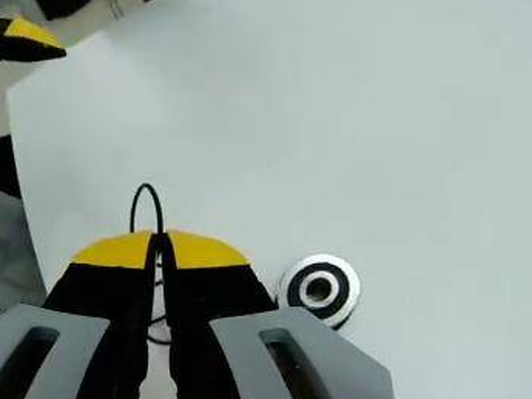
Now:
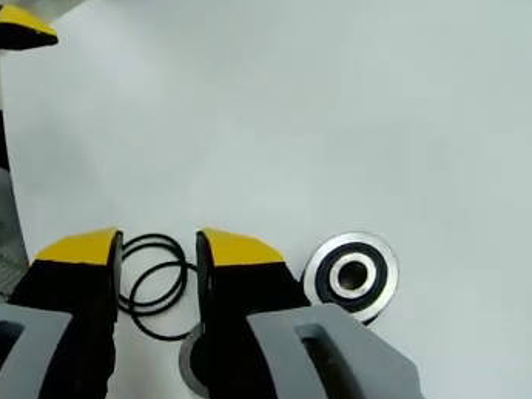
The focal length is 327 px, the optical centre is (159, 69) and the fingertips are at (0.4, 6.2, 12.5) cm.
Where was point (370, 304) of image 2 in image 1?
[335, 312]
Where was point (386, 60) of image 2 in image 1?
[365, 95]
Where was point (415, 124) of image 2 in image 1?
[386, 155]
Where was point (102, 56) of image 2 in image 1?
[106, 91]
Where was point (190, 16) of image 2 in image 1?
[187, 54]
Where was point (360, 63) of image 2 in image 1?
[341, 99]
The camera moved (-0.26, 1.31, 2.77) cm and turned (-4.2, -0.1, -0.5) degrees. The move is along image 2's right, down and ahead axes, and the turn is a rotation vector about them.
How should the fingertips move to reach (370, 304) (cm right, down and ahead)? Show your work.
In image 1: (335, 312)
Lens distortion: too large to triangulate
Depth ≈ 8.2 cm
Right of the camera ≈ 8.1 cm
Down from the camera ≈ 9.1 cm
Offset = (right, down, depth) - fingertips = (8.1, 9.1, 8.2) - (0.4, 6.2, 12.5) = (7.7, 2.9, -4.3) cm
If I closed now, would that point be between the fingertips? no
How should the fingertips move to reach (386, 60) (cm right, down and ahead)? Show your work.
In image 1: (365, 95)
Lens distortion: too large to triangulate
Depth ≈ 19.7 cm
Right of the camera ≈ 16.5 cm
Down from the camera ≈ -0.6 cm
Offset = (right, down, depth) - fingertips = (16.5, -0.6, 19.7) - (0.4, 6.2, 12.5) = (16.1, -6.8, 7.2) cm
If I closed now, would that point be between the fingertips? no
